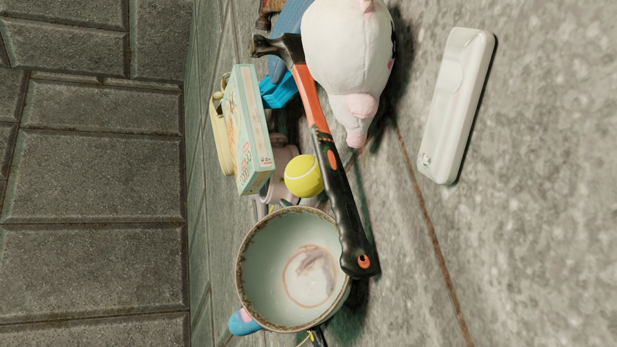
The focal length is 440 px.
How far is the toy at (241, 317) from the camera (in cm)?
71.2
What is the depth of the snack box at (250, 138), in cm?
78.1
